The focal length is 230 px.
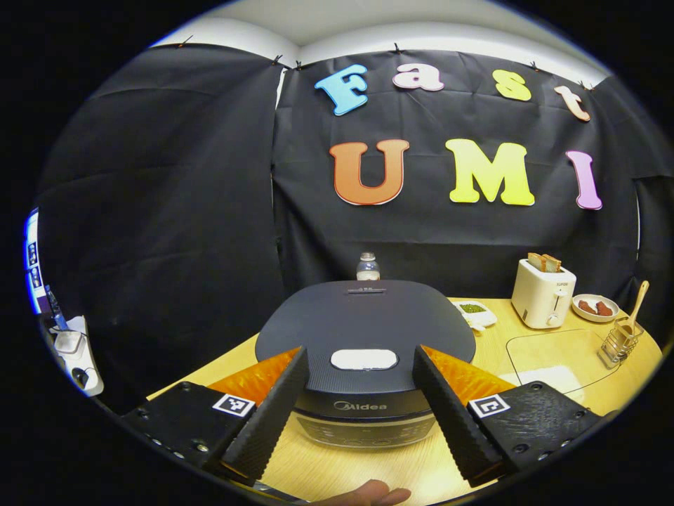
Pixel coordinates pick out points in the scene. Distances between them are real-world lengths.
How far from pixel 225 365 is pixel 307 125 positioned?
40.23 inches

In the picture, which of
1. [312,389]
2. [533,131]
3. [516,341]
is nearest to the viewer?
[312,389]

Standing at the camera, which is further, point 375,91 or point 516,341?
point 375,91

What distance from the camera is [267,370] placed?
11.5cm

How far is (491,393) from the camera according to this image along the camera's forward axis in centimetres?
6.6

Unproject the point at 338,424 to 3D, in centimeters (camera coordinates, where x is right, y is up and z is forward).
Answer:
(-0.7, -16.7, 14.1)

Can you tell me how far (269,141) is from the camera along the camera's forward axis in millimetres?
911

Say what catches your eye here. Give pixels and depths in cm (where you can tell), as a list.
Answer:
- bottle (367, 267): 62.8 cm
- wooden spoon (638, 303)
- white lid button (364, 360)
- dark rice cooker (364, 315)
- wire chopstick holder (618, 344)
- white toaster (543, 298): 34.2 cm

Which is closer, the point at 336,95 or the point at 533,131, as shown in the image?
the point at 533,131

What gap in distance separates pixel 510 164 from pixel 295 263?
38.40 inches

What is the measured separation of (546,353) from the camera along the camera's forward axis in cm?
28.4

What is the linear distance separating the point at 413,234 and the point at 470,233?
199 millimetres

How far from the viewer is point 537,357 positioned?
0.938 feet

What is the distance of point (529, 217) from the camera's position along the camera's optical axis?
0.546 m

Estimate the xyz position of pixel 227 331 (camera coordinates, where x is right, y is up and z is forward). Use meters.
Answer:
(-0.486, -0.374, 0.833)

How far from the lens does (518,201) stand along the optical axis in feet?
1.846

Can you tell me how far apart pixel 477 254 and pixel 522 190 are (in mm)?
320

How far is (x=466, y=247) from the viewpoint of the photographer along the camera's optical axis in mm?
667
